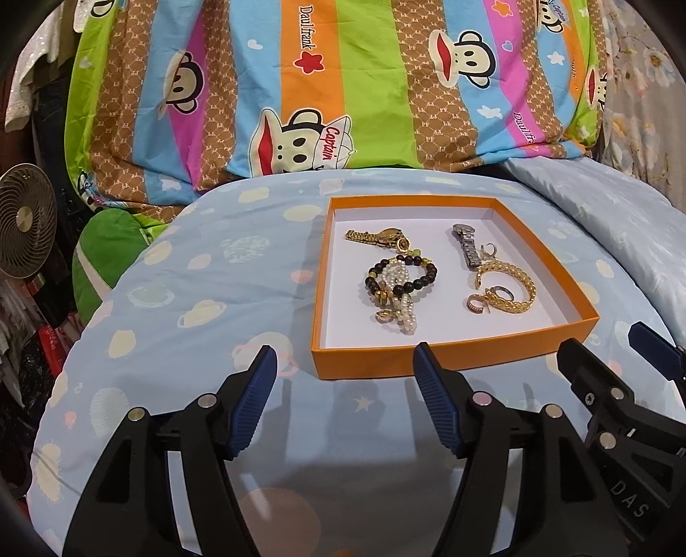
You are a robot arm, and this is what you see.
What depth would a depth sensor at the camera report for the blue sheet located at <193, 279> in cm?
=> I'd estimate 23.9 cm.
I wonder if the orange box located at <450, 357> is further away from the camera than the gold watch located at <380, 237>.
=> No.
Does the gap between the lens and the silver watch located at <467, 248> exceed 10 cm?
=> Yes.
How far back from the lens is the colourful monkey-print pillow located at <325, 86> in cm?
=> It's roughly 46.0 cm from the lens.
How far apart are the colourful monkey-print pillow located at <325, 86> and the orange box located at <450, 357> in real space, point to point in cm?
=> They're about 57.0 cm apart.
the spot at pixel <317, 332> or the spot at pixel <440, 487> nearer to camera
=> The spot at pixel <440, 487> is nearer.
